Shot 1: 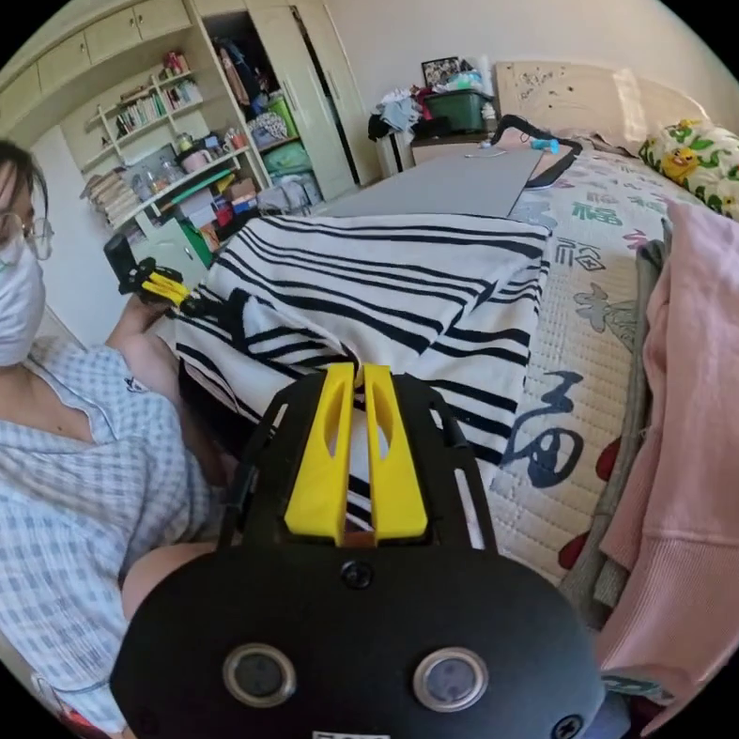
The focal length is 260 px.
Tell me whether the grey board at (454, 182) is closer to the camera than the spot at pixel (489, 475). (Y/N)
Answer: N.
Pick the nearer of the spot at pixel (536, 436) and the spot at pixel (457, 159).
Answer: The spot at pixel (536, 436).
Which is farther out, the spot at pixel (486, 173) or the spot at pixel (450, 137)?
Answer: The spot at pixel (450, 137).
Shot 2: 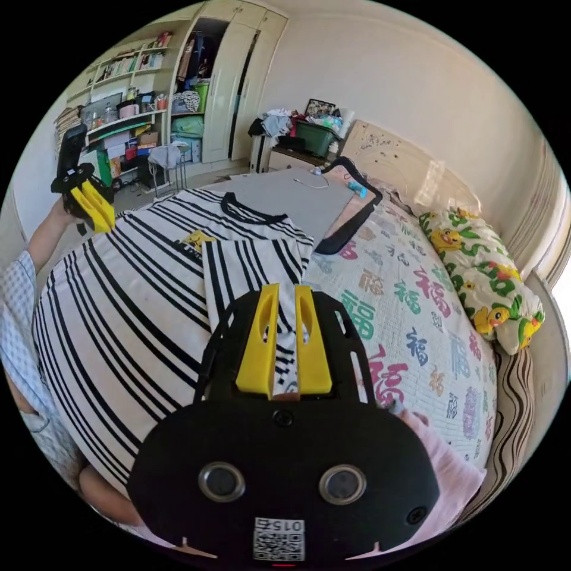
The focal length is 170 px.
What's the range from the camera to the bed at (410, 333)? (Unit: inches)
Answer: 13.4 in.
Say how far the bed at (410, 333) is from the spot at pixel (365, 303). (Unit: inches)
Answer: 5.8 in.
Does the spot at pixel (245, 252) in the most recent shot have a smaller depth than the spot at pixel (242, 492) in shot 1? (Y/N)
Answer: N.
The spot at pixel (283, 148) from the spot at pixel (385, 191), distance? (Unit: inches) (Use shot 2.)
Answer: 45.8 in.
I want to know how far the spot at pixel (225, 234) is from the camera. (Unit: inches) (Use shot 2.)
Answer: 15.5 in.
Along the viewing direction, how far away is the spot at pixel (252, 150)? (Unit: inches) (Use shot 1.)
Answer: 65.0 in.
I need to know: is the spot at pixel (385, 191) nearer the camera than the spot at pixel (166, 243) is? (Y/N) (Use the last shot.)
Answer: N.
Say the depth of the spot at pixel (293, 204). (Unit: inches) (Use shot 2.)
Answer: 23.7 in.
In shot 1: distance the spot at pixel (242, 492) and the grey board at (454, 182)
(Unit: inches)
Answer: 30.1 in.
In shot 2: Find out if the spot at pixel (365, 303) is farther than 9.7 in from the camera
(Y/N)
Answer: Y.
